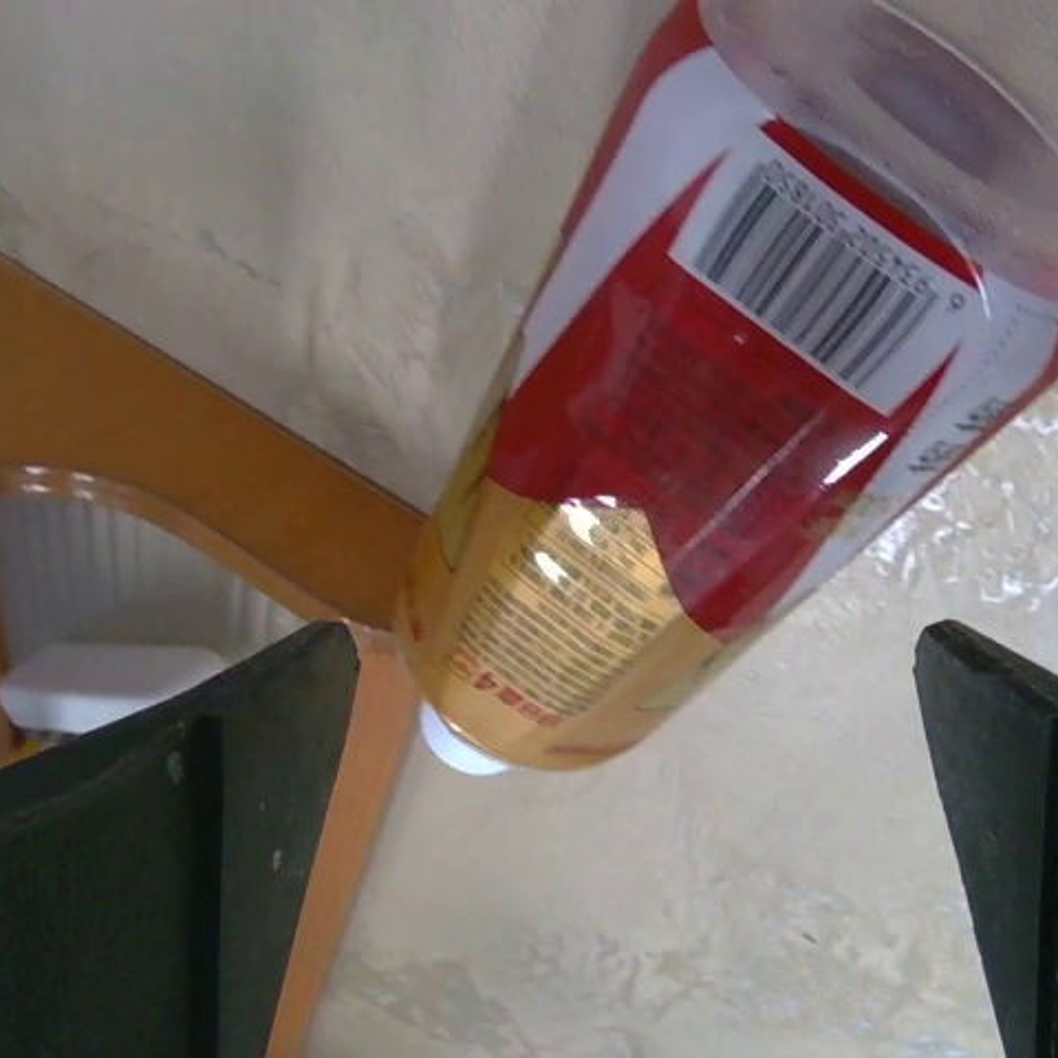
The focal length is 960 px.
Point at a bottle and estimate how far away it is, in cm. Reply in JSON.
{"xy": [829, 285], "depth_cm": 10.8}
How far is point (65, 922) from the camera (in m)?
0.075
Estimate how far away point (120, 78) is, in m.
0.213
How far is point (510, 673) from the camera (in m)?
0.175
